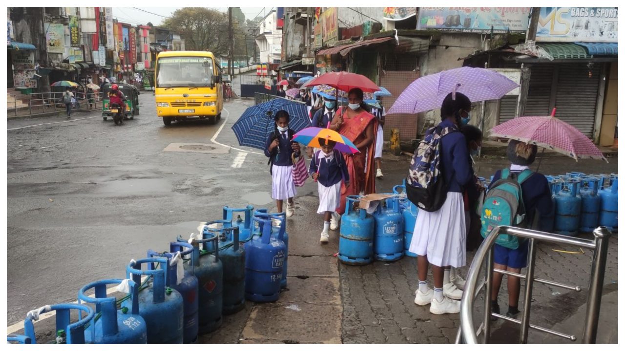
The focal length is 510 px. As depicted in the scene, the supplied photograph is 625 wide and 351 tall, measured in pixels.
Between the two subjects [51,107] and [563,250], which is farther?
[51,107]

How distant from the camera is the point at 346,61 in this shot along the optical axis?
734 inches

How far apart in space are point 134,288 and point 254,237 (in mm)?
1636

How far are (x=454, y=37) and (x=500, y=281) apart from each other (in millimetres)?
11347

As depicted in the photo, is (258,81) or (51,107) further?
(258,81)

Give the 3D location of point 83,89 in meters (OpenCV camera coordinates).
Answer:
(-16.01, -6.00, 35.91)

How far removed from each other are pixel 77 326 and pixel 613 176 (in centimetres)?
739

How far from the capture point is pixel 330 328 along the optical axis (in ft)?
13.6

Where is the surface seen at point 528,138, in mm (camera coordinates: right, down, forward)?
(1587, -271, 3777)

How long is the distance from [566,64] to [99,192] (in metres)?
12.3

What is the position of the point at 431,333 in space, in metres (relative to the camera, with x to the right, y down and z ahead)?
(0.94, 1.25, 4.05)

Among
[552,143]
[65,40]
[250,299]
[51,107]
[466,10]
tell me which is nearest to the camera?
[552,143]

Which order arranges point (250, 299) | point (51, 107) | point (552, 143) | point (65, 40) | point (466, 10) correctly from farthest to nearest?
point (65, 40)
point (51, 107)
point (466, 10)
point (250, 299)
point (552, 143)

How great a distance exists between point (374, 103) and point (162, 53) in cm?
1338

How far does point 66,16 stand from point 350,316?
3778cm

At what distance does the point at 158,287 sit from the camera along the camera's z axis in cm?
316

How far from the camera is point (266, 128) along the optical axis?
22.8ft

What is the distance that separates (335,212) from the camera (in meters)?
6.86

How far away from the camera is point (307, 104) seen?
61.9ft

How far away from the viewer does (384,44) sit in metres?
14.1

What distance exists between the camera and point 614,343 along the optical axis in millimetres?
3457

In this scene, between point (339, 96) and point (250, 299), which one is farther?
point (339, 96)

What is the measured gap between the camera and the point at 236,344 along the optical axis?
12.6ft
